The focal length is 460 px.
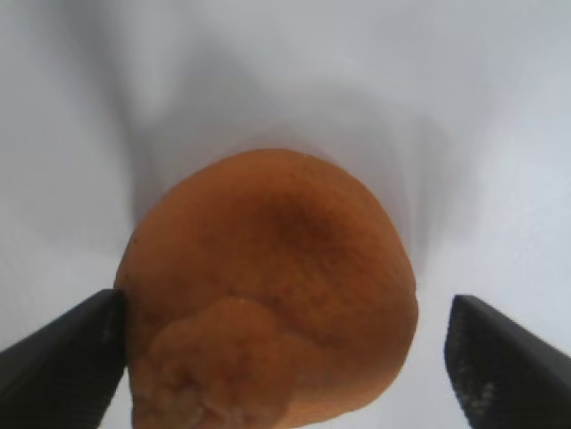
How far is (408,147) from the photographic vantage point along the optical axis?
0.467 feet

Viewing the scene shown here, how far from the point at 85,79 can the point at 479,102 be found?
123mm

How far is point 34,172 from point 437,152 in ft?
0.441

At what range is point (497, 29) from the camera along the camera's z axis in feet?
0.429

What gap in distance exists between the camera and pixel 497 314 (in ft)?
0.349

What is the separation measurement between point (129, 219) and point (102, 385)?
0.064m

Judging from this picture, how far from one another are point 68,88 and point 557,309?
0.573ft

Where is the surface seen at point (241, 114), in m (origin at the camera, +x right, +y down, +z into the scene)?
(-0.015, -0.028, 0.145)

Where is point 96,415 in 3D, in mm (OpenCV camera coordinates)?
(-44, 48, 105)

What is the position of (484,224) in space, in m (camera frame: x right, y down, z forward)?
(0.062, 0.007, 0.146)

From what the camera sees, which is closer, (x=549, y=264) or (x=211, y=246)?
(x=211, y=246)

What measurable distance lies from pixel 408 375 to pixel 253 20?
13.0cm

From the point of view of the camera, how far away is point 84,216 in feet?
0.527

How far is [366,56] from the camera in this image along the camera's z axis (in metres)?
0.137

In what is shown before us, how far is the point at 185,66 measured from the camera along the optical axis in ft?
0.470

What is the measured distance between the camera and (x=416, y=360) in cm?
16.2

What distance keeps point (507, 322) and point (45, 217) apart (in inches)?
5.85

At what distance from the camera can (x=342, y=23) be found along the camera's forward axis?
13.5 cm

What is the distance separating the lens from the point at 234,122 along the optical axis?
14.6cm

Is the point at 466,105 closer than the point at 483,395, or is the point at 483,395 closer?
the point at 483,395

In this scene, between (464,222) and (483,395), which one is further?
(464,222)
